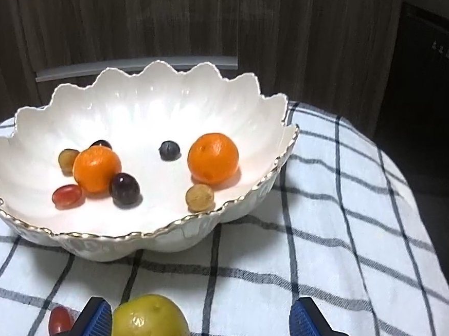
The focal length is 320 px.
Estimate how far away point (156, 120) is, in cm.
35.8
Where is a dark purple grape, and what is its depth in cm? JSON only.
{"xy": [125, 193], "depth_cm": 25.7}
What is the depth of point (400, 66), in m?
0.581
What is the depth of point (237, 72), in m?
0.747
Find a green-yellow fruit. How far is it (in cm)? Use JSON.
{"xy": [151, 335], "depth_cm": 15.0}
